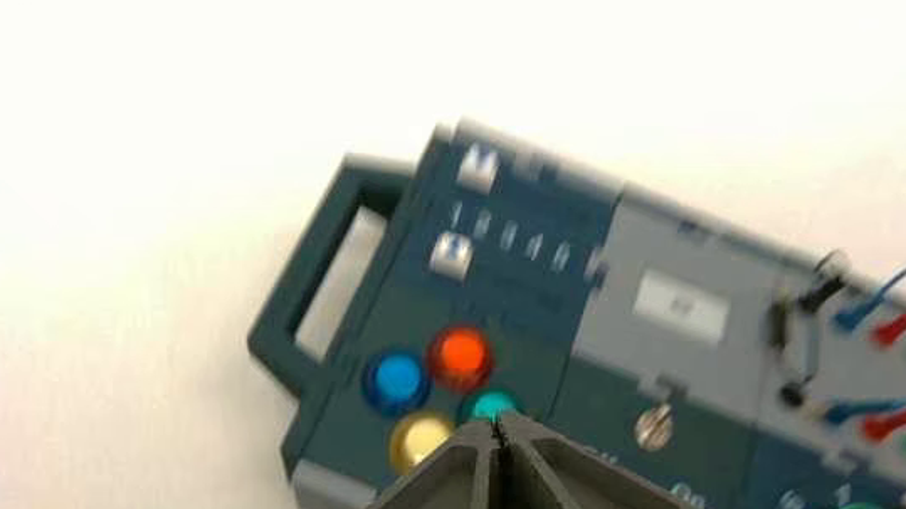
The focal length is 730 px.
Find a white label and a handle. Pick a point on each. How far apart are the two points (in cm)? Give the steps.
White label: pixel (673, 304), depth ≈ 39.2 cm
Handle: pixel (367, 187), depth ≈ 40.2 cm
Difference across the image ≈ 17.8 cm
Depth difference = 40.2 − 39.2 = 1.0 cm
Total distance = √(difference across the image² + depth difference²) = √(17.8² + 1.0²) = 17.8 cm
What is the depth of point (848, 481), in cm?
36.4
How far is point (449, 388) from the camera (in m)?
0.352
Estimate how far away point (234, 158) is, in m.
0.481
